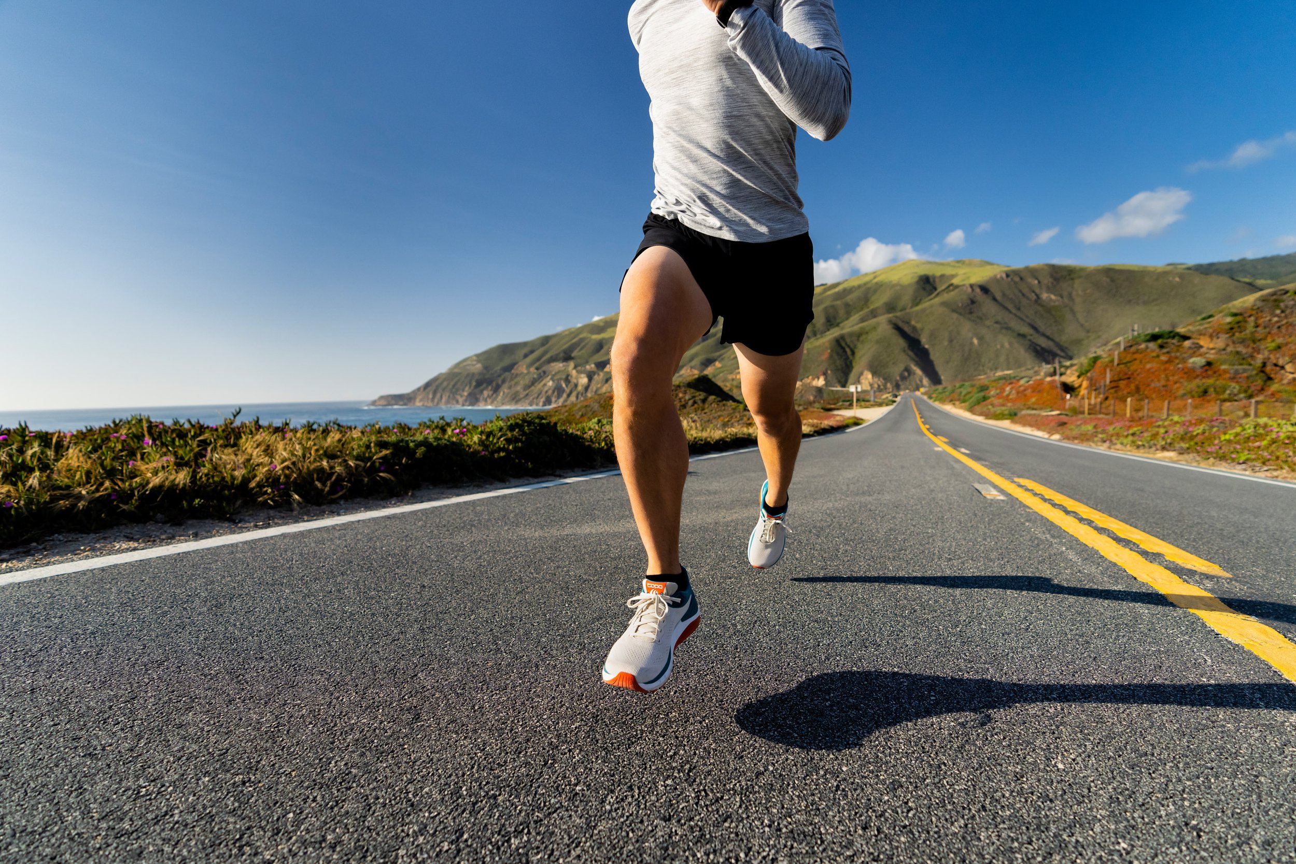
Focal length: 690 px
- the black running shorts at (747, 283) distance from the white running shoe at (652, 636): 75 cm
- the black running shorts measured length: 41 cm
